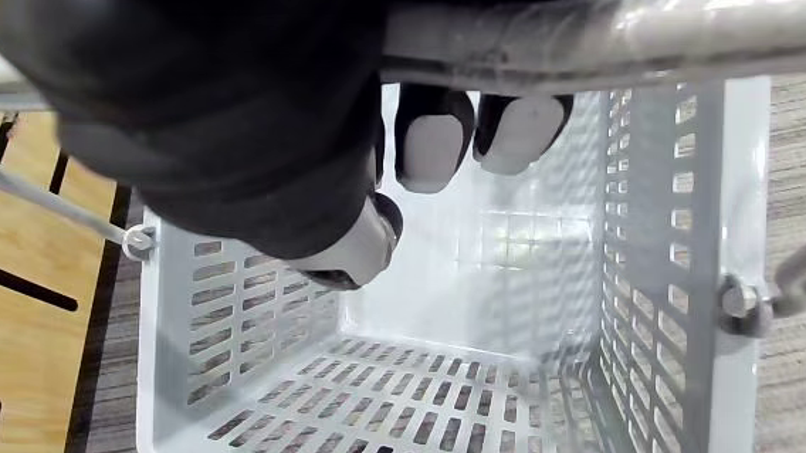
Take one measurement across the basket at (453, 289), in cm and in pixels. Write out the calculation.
Physical size ≈ 26.0 cm
Edge pixels: (142, 289), (717, 289)
Apparent size = 717 − 142 = 575 px
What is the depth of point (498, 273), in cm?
36.9
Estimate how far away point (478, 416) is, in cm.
26.8
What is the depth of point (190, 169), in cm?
6.2
